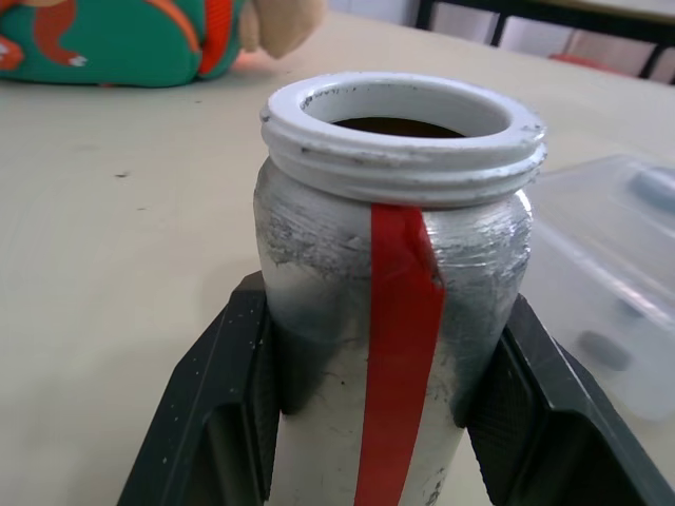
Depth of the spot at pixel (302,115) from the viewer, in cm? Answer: Approximately 6.1 centimeters
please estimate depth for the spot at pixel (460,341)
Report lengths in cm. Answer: Approximately 6.1 centimeters
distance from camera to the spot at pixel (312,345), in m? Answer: Approximately 0.064 meters
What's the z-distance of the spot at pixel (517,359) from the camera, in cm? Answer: Approximately 6.4 centimeters
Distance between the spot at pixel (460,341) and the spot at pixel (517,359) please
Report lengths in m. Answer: Approximately 0.011 meters
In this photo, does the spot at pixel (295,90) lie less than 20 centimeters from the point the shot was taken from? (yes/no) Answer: Yes
